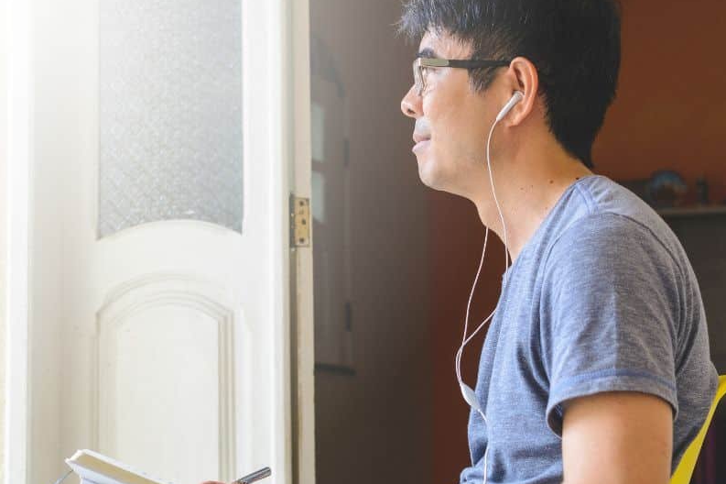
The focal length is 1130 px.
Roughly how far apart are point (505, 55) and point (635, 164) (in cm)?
369

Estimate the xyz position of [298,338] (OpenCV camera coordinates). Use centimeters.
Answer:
(-14, 21, 245)

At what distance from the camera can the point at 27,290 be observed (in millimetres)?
2475

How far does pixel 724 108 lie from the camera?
496 centimetres

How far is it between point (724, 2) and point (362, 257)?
2027mm

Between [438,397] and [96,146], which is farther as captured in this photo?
[438,397]

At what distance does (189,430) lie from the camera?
2477 millimetres

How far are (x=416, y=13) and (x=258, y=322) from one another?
1.08 m

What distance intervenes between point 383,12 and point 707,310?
5.85 feet

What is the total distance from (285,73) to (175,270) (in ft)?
1.64

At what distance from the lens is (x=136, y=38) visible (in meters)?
2.63

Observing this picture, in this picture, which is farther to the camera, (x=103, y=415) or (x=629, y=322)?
(x=103, y=415)

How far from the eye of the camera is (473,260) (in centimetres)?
491

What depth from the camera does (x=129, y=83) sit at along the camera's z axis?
2627 millimetres

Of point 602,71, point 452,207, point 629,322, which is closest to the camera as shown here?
point 629,322

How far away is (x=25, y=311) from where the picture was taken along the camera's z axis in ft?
8.10

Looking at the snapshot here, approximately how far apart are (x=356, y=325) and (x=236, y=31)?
1859mm

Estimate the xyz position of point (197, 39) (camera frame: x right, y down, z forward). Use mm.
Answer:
(-377, -459, 2594)

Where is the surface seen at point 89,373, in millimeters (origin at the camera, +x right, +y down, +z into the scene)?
(-619, 297, 2542)

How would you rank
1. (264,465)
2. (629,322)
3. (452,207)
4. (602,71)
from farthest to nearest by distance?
(452,207), (264,465), (602,71), (629,322)

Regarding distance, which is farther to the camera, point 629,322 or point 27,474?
point 27,474

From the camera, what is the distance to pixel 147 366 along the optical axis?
2523 millimetres

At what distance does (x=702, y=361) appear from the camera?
1.28m
